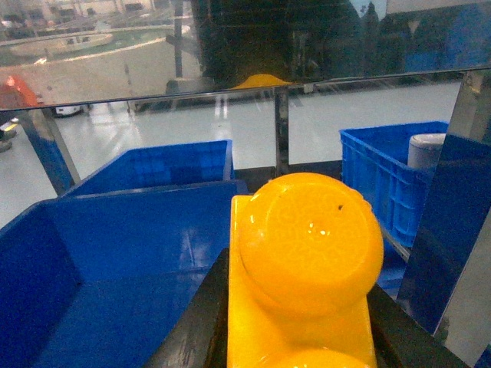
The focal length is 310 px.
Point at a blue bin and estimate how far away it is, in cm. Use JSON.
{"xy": [203, 161], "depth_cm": 97.6}
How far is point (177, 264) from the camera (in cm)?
56.8
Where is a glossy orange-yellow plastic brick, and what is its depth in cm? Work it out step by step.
Location: (308, 249)
Edges: (230, 269), (379, 272)
Apparent size = √((379 - 230)² + (272 - 269)²) = 149 px
True size ≈ 3.2 cm
Distance = focal length · true size / apparent size = 310 · 3.2 / 149 = 6.7 cm
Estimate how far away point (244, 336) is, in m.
0.065
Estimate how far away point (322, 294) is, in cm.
6.0
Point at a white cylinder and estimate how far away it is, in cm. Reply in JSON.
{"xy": [425, 146], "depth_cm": 77.5}
